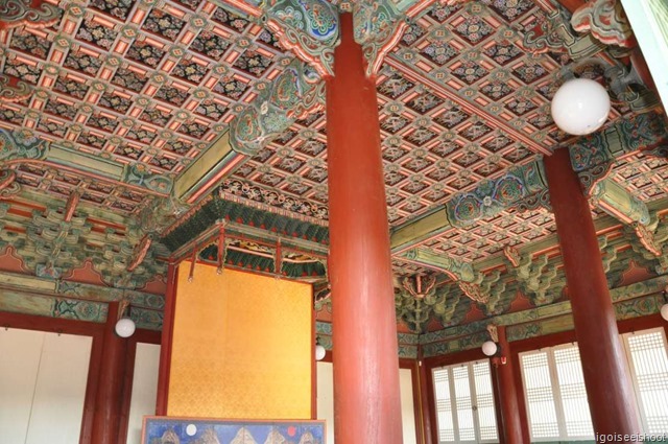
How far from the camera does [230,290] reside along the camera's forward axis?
6305mm

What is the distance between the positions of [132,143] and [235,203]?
1.25 meters

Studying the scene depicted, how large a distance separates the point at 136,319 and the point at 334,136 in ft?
16.1

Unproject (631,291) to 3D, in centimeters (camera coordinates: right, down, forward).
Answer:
(400, 94, 728)

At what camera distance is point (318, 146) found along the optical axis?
524cm

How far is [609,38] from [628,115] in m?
2.15

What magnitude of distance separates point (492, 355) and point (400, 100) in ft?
17.8

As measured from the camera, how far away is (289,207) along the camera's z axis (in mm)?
6234

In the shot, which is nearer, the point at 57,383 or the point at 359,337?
the point at 359,337

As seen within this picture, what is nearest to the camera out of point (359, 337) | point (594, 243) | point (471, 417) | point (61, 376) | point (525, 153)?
point (359, 337)

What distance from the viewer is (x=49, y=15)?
3463 millimetres

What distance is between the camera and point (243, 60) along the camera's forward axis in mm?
4066

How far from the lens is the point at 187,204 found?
5.55 m

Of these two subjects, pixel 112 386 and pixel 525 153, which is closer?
pixel 525 153

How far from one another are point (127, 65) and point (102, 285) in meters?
3.63

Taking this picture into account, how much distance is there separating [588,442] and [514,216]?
3.37 metres

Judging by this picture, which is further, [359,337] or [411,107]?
[411,107]

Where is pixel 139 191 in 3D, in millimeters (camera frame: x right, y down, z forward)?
(-2027, -315, 5648)

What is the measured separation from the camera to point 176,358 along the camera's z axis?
572 cm

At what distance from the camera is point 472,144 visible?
528cm

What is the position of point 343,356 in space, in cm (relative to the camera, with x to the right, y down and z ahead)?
(5, 65, 260)

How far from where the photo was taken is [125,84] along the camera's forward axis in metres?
4.30

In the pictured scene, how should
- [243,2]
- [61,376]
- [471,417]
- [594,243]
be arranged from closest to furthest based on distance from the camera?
[243,2] < [594,243] < [61,376] < [471,417]
